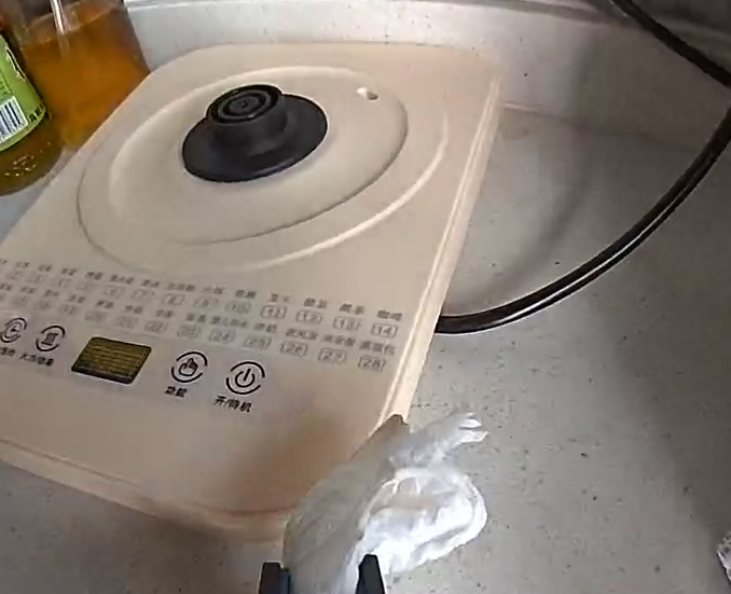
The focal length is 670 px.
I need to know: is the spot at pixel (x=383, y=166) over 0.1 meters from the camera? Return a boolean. true
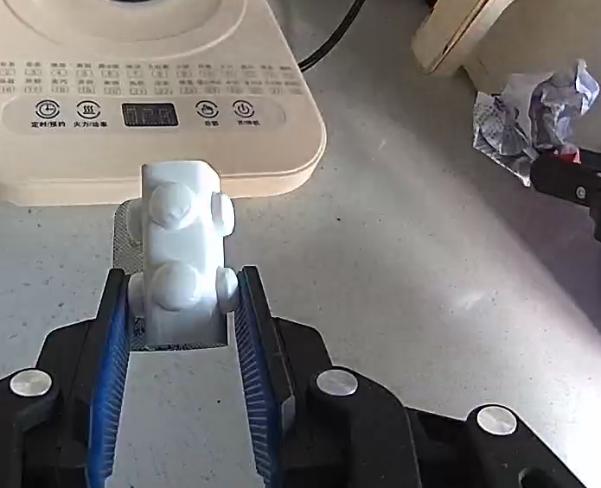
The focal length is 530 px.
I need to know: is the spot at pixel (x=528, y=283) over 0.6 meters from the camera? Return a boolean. false
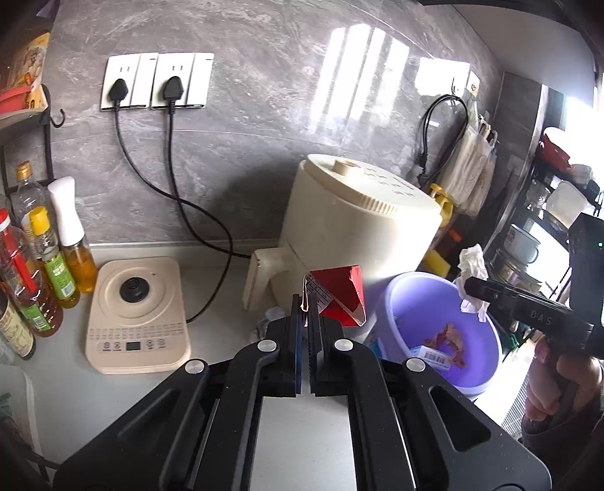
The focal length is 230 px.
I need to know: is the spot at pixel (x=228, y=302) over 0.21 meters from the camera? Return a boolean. true
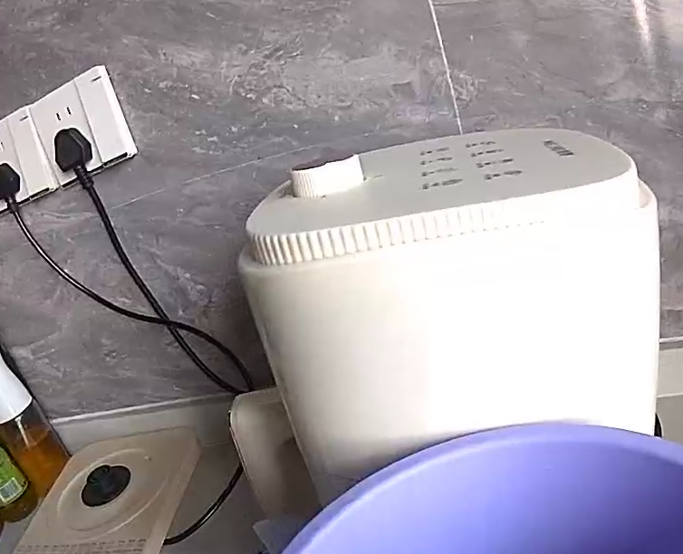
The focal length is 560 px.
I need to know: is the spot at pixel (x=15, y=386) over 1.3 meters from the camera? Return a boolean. false
